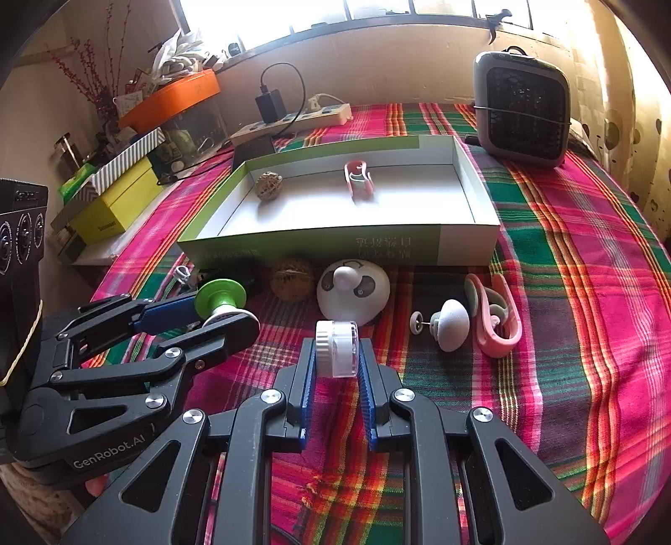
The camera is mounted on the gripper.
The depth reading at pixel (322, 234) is 156 mm.
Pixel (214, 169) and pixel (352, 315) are 413 mm apart.
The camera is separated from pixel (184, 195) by 364 mm.
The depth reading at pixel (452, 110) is 380 mm.
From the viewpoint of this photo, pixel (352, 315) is 137 mm away.
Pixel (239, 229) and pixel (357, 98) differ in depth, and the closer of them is pixel (239, 229).
